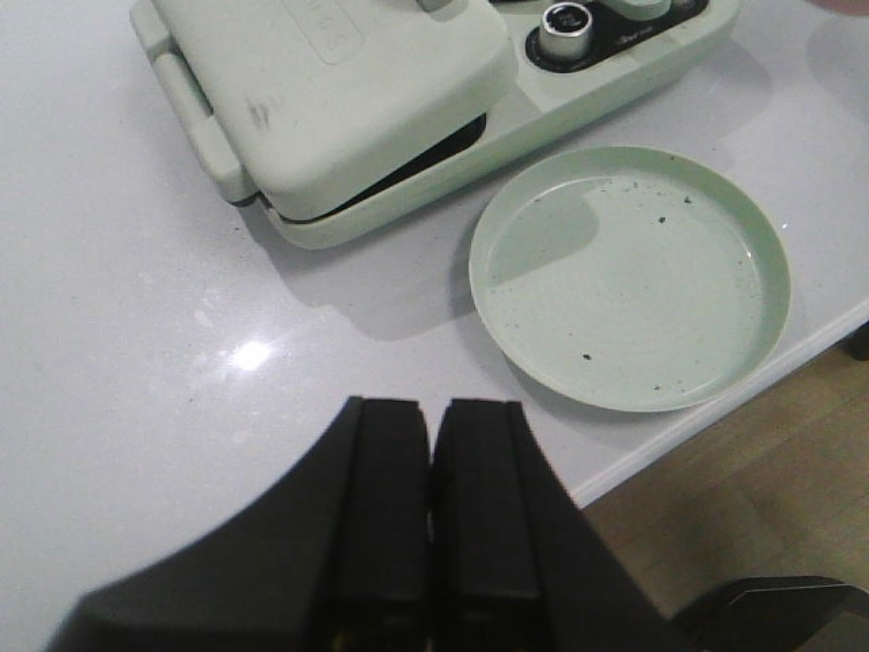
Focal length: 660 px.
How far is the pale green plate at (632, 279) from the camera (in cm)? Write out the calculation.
Real size: about 18.1 cm
Edges: (470, 279), (788, 279)
Apparent size = 788 - 470 = 318 px
Depth = focal length * real size / apparent size = 660 * 18.1 / 318 = 37.6 cm
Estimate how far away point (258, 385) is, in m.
0.398
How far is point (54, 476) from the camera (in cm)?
37.9
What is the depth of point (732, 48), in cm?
49.5
